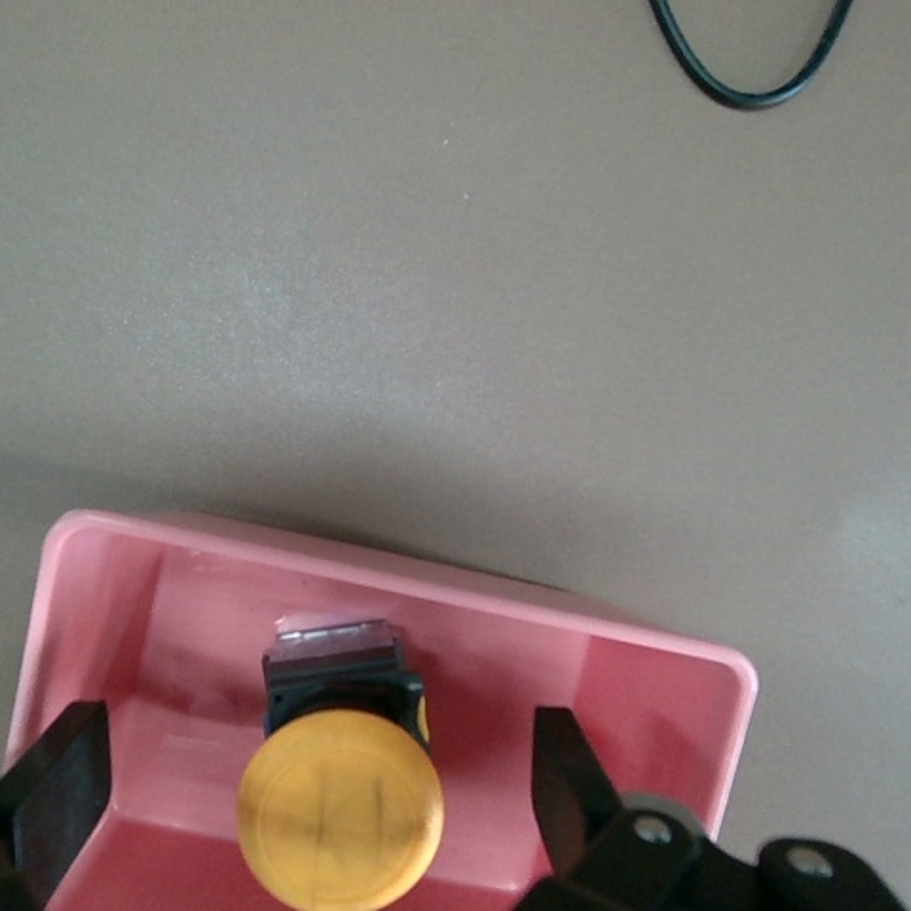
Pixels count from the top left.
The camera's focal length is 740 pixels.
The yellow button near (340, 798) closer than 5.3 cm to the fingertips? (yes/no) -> yes
